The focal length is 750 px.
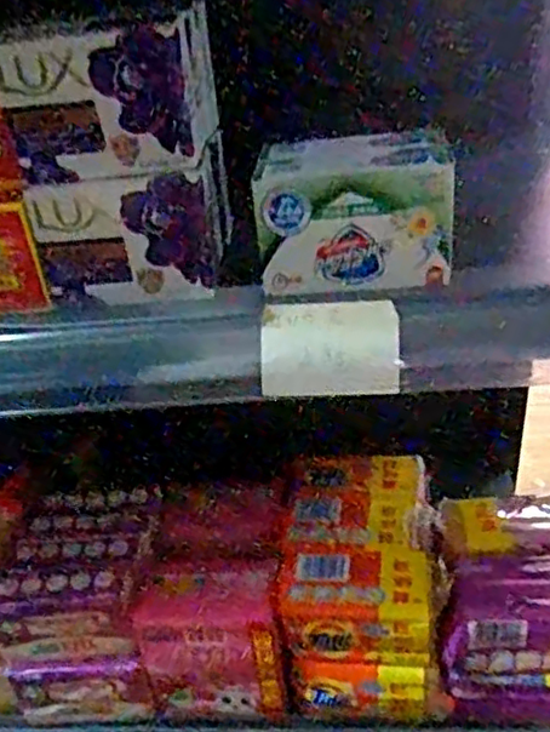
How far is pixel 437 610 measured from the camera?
0.505 metres

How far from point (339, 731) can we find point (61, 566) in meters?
0.257

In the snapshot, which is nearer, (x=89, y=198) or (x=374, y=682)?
(x=89, y=198)

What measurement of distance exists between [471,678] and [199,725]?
0.714 ft

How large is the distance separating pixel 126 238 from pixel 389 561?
309 mm

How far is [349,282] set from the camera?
1.272 feet

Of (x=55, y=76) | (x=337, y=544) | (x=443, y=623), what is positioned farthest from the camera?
(x=337, y=544)

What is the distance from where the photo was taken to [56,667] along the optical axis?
21.74 inches

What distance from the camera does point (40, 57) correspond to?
0.353 m

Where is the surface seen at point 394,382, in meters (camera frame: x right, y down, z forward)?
(0.061, 0.009, 0.382)

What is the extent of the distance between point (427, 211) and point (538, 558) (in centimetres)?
30.2

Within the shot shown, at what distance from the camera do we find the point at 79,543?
0.579 metres

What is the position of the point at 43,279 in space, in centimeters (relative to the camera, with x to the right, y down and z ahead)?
(-12.3, -4.5, 40.4)

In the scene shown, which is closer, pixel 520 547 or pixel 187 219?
pixel 187 219

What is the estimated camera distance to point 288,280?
15.34 inches

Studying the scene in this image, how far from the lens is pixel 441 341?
38.2 cm

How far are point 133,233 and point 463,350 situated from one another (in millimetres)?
178

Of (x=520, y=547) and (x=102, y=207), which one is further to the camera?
(x=520, y=547)

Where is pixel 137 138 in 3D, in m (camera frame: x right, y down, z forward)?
(-0.066, -0.107, 0.373)

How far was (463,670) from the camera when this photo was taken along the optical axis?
52.6 centimetres

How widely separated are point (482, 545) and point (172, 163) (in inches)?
13.86

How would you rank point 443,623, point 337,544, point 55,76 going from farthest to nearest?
point 337,544 → point 443,623 → point 55,76

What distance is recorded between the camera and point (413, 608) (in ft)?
1.654
